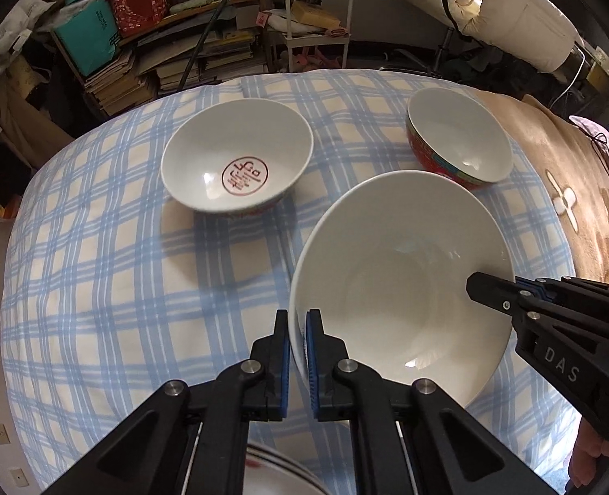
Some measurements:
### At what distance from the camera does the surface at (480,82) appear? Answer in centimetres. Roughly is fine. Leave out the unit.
88

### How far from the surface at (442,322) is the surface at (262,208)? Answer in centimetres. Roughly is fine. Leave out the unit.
14

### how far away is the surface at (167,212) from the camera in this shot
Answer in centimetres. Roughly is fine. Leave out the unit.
19

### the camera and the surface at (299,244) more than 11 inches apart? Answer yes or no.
no

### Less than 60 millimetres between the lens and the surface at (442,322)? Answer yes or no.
no

